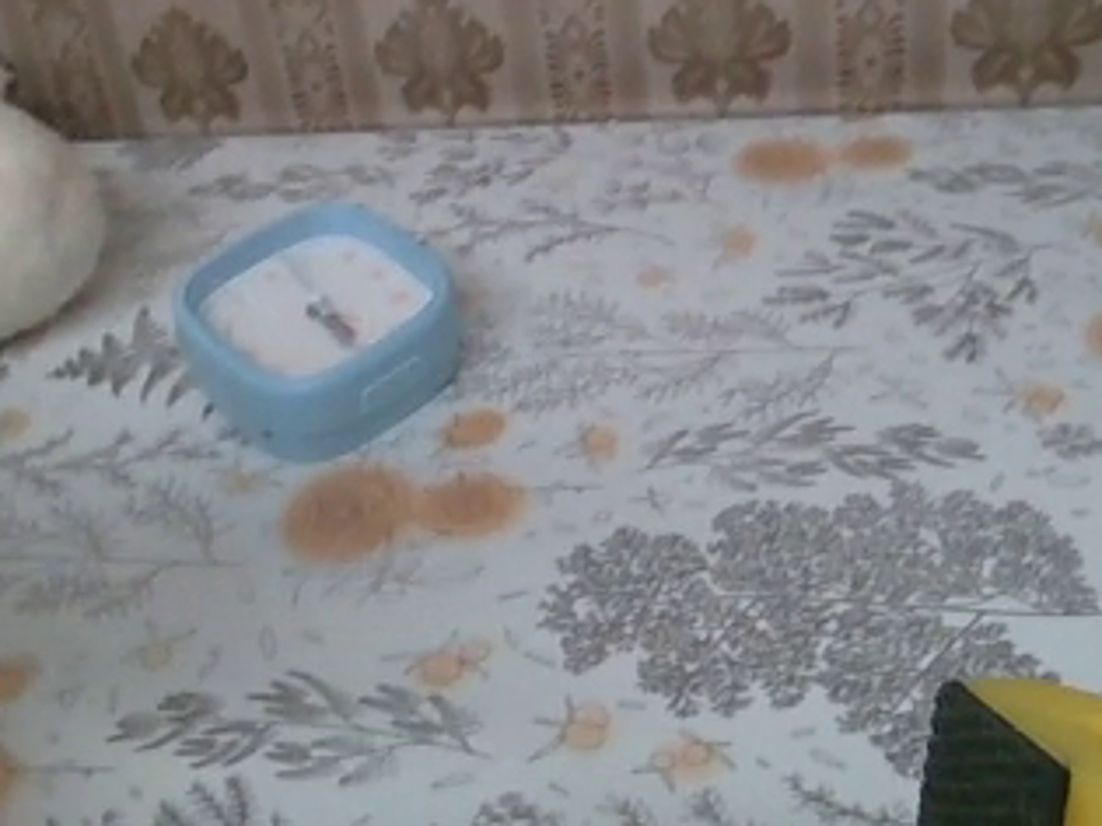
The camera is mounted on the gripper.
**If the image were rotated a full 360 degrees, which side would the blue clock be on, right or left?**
left

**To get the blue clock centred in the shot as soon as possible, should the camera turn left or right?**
left

